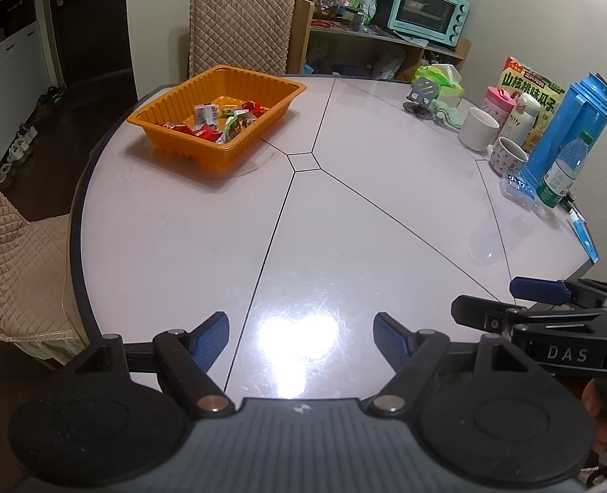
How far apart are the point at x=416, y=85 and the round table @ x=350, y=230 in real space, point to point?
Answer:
0.494 m.
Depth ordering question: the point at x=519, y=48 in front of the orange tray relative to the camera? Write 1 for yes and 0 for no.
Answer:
0
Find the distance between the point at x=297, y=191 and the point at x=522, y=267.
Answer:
0.412 m.
